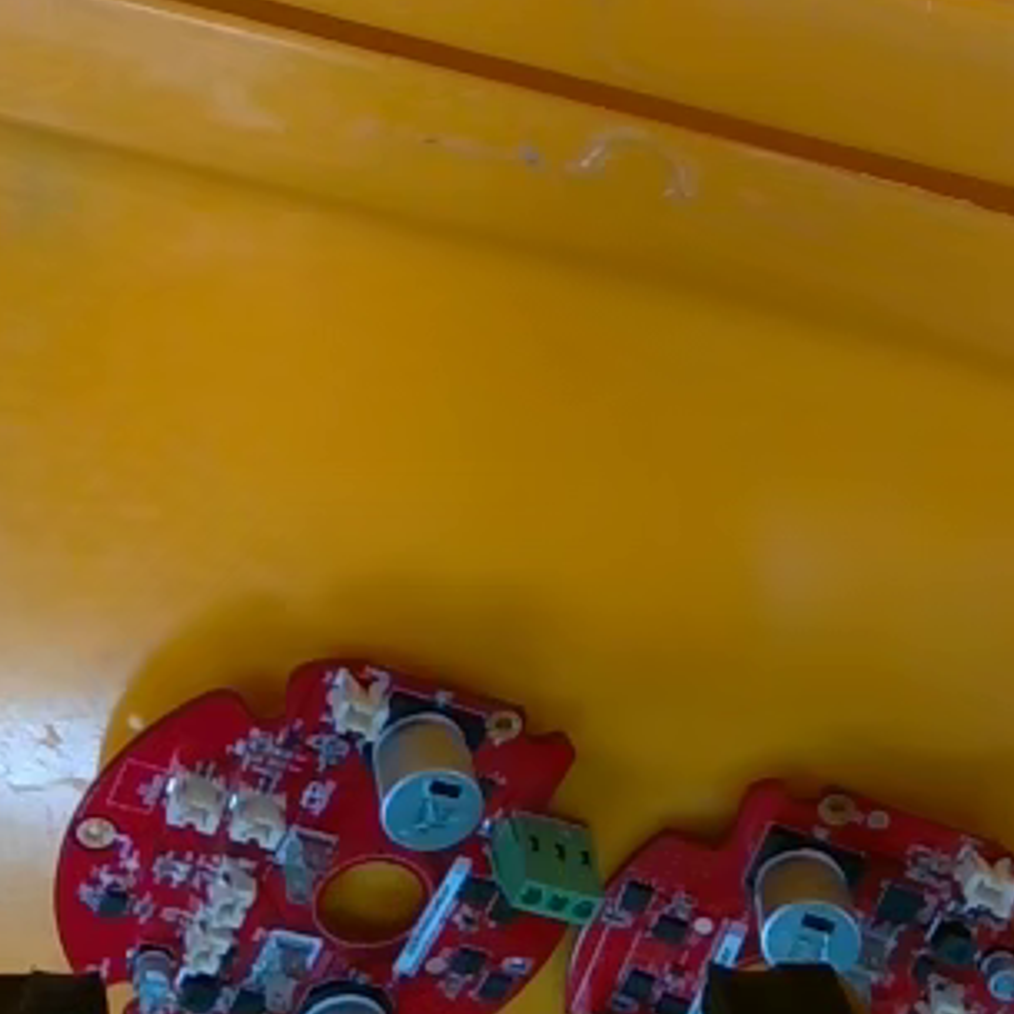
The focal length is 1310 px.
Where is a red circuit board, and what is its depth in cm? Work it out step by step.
Position in the image: (127, 879)
Endpoints: (62, 855), (493, 879)
Apparent span = √((493 - 62)² + (879 - 855)²) = 432 px
Actual span ≈ 7.4 cm
Distance = focal length · actual span / apparent span = 1310 · 7.4 / 432 = 22.4 cm
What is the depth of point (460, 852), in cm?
22.5
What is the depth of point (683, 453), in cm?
20.7
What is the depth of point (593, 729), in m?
0.224
